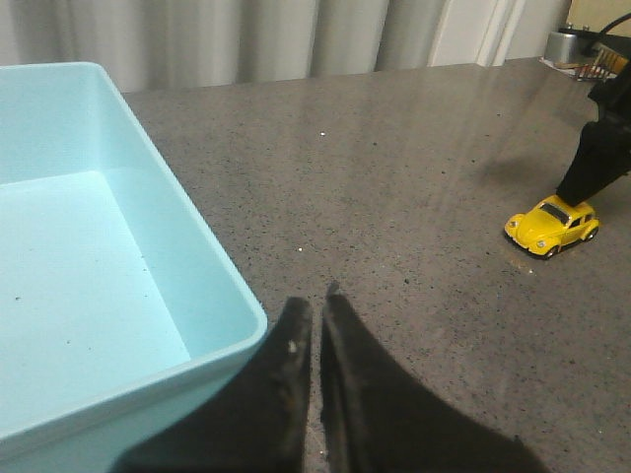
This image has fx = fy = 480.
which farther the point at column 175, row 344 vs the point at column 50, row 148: The point at column 50, row 148
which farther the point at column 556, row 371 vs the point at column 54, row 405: The point at column 556, row 371
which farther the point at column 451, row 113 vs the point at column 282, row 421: The point at column 451, row 113
